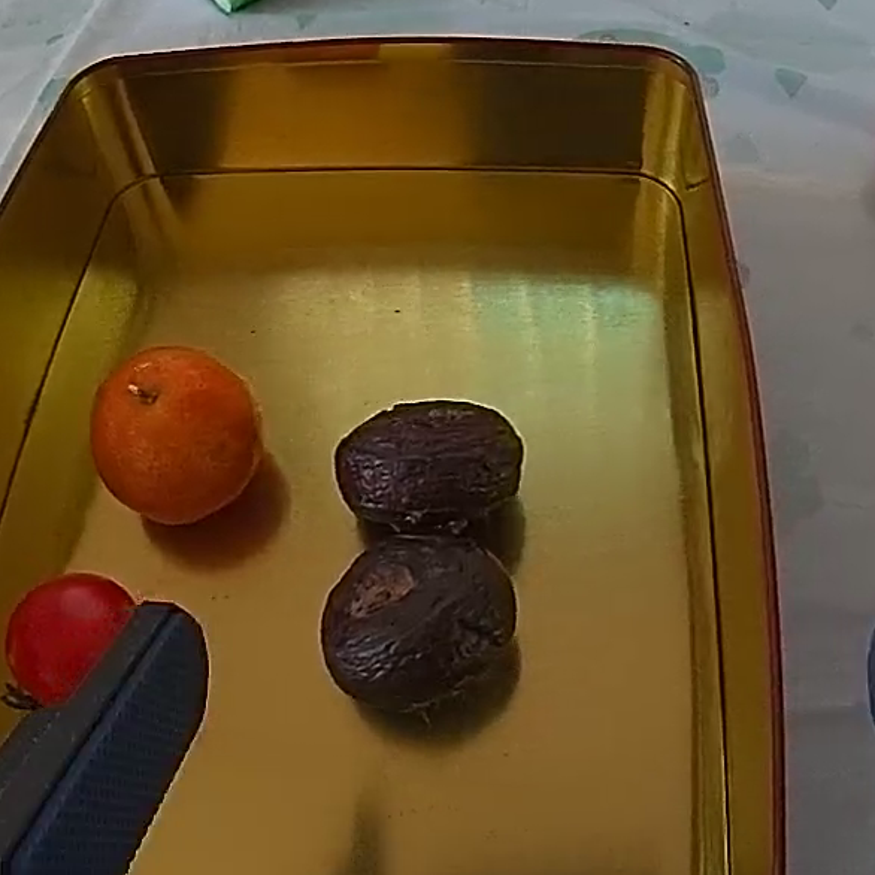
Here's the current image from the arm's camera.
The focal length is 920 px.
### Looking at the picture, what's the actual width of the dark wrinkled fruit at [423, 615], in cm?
Something like 3.8 cm.

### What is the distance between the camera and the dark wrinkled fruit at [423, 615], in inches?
Close to 6.4 in.

